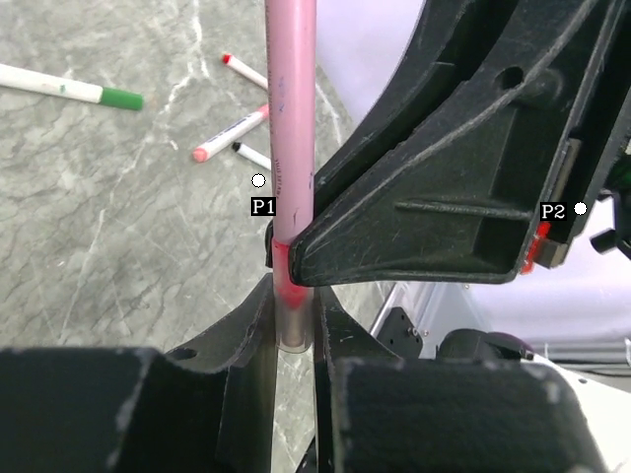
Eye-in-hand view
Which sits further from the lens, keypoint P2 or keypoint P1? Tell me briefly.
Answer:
Keypoint P1 lies farther out.
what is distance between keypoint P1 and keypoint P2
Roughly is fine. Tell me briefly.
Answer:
Around 29 cm, point to point.
